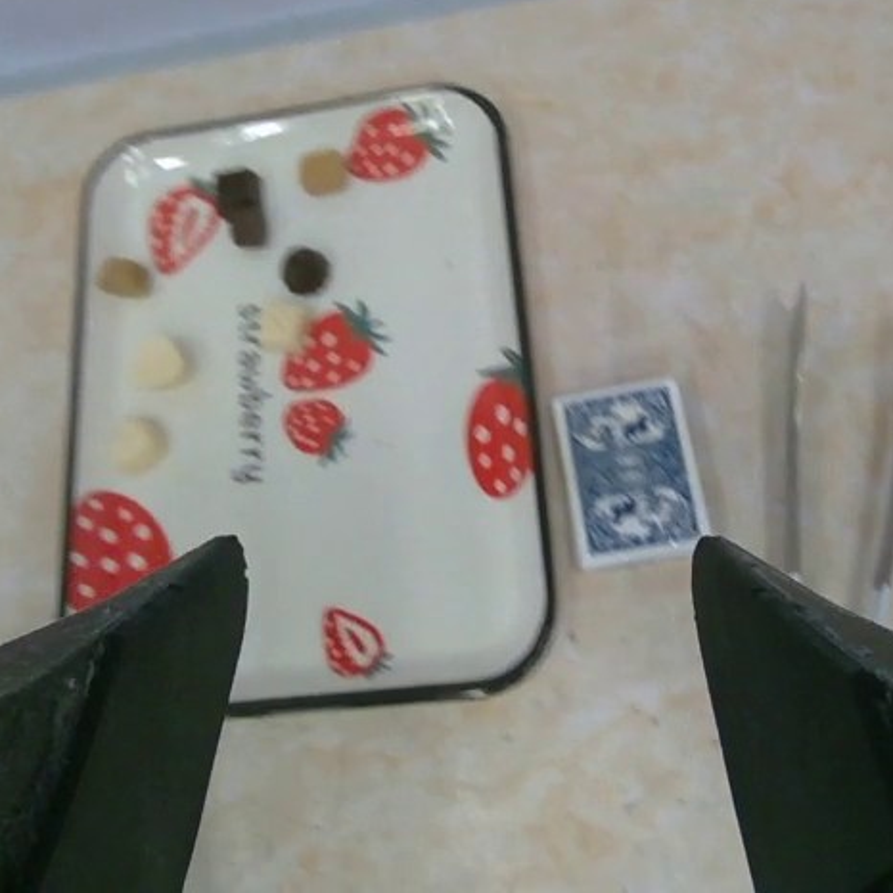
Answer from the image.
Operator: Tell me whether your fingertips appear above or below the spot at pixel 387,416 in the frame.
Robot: below
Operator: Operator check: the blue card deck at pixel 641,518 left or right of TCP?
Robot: right
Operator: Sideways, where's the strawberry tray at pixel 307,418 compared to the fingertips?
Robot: left 9.9 centimeters
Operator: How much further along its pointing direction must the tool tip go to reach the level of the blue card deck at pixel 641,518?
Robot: around 15.4 centimeters
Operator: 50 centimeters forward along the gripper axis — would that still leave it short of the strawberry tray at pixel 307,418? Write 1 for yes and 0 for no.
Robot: 0
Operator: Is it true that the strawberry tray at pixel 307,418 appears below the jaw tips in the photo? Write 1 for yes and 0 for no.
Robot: 0
